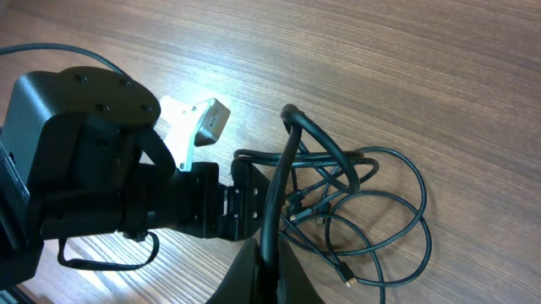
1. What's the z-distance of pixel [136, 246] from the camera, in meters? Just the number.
0.43
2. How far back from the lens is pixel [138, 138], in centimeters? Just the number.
17
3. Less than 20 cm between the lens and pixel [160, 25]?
Nope.
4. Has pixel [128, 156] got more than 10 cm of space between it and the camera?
Yep.
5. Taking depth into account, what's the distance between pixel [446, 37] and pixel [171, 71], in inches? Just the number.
17
